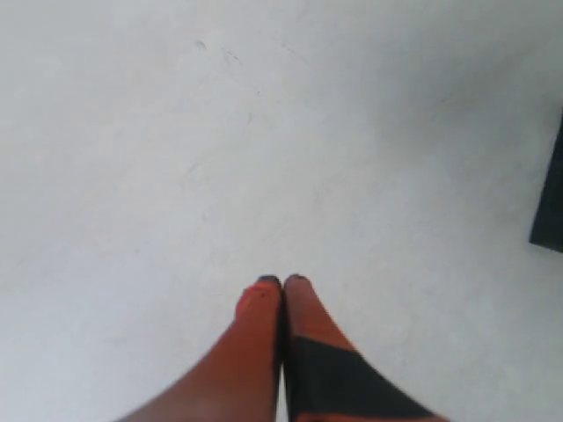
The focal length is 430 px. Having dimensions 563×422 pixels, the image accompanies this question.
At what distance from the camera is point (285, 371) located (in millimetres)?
101

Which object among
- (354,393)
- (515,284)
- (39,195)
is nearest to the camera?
(354,393)

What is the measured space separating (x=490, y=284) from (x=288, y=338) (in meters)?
0.186

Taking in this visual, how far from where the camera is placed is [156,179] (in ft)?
0.731

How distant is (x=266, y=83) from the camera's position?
231 mm

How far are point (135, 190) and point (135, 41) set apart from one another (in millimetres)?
76

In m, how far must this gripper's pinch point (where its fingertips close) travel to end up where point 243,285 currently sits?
0.110

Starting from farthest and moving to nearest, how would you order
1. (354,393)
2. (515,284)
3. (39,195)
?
(515,284)
(39,195)
(354,393)

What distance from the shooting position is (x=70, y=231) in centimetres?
21.8

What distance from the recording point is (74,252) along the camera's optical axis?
0.218 metres

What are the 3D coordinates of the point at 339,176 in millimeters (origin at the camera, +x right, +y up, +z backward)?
(32, 8, -234)

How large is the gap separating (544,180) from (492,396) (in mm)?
122

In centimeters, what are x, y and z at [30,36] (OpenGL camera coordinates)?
(-12.4, 7.7, -21.7)

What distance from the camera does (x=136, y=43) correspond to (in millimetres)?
223

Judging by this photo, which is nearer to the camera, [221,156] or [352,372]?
[352,372]

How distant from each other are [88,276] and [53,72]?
10.3cm

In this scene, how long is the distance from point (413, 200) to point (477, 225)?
0.038m

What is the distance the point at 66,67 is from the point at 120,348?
144 mm

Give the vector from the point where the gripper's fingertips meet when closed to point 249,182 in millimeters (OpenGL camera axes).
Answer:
(-18, 37, -109)

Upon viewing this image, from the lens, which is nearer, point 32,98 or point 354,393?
point 354,393

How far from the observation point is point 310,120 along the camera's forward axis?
233mm

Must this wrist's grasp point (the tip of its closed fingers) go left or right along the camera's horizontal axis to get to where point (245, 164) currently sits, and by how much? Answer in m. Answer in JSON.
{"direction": "left", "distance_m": 0.020}

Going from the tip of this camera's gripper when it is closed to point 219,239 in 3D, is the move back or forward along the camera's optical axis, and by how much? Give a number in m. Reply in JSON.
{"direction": "forward", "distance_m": 0.106}

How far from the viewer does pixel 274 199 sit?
230mm

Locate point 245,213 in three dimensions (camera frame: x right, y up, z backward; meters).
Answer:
(-0.018, -0.011, -0.228)

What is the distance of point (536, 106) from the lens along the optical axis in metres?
0.248
